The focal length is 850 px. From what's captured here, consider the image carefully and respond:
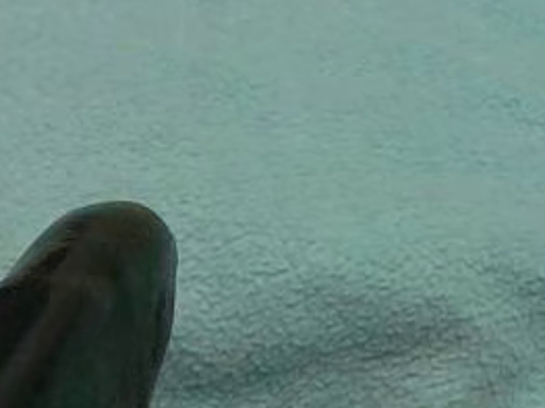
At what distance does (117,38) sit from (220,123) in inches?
1.58

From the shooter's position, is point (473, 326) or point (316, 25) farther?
point (316, 25)

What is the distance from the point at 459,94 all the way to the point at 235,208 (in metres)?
0.080

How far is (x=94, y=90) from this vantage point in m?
0.216

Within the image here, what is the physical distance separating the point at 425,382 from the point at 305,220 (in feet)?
0.149

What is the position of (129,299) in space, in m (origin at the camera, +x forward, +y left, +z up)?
(0.087, 0.014, -0.010)

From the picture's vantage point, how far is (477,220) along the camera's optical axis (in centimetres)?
20.2

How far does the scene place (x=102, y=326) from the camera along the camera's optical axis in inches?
3.13

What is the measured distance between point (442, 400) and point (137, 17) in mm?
132

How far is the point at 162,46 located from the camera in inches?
9.12

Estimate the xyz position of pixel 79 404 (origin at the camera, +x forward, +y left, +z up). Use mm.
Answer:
(75, 16, -17)

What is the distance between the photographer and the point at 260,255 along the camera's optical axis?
18.7cm

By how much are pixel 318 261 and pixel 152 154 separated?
0.047 meters

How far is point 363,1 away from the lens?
0.260 meters

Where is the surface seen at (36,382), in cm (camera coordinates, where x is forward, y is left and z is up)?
(6.8, 1.8, -1.4)

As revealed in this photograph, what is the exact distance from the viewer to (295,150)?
21.1 cm

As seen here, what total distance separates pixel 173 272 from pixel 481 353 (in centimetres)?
10.0

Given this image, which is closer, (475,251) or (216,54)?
(475,251)

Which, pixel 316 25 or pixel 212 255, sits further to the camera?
pixel 316 25

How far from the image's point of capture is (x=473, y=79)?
0.792ft

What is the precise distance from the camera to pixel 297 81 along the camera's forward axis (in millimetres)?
229
